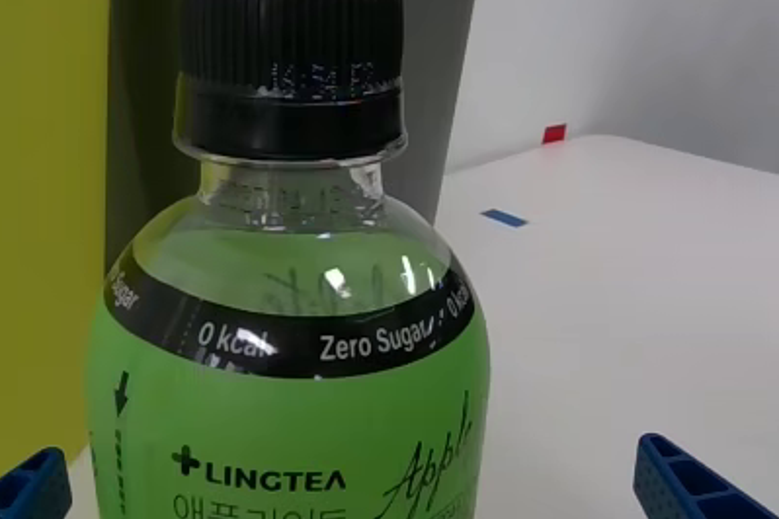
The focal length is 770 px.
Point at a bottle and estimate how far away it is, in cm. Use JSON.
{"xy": [287, 408], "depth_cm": 9.3}
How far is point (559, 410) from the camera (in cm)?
37.5
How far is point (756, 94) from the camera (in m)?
1.136
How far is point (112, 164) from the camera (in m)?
0.409
